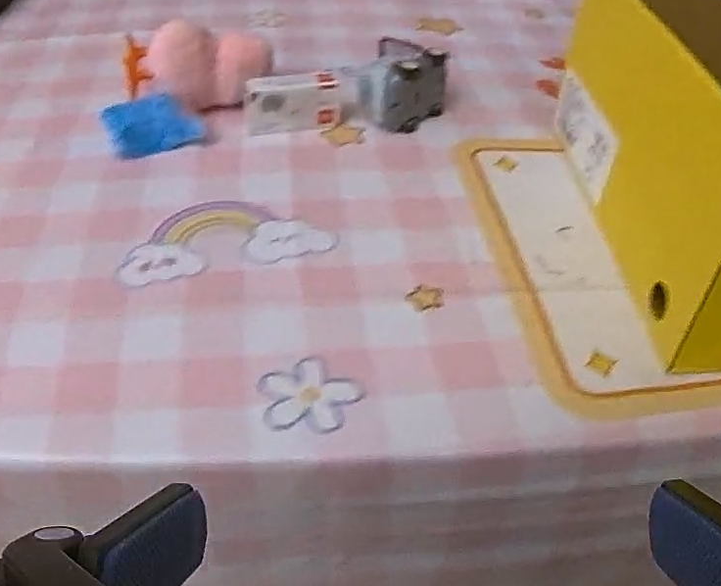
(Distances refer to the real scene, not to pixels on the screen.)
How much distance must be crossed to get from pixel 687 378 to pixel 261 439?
185 mm

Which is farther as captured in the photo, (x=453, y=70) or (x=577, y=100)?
(x=453, y=70)

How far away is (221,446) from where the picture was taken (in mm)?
262

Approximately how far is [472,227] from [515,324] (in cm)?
6.8

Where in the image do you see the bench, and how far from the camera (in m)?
(56, 266), 0.326 m

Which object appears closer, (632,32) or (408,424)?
(408,424)

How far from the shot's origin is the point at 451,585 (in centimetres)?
32.4

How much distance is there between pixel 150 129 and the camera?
0.39m

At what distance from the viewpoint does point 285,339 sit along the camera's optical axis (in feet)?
0.99

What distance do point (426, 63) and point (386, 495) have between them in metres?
0.26

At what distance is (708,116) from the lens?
26.4cm

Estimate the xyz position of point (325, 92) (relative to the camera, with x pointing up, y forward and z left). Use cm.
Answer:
(11.5, 41.0, 2.1)

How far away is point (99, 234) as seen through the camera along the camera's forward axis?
343 millimetres

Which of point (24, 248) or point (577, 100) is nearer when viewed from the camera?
point (24, 248)

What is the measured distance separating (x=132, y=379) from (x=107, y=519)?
0.185ft

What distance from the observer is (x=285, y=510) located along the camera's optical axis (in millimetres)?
274

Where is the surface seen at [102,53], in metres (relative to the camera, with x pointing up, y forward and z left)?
(0.173, 0.490, 0.189)

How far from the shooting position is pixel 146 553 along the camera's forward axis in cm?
11.0
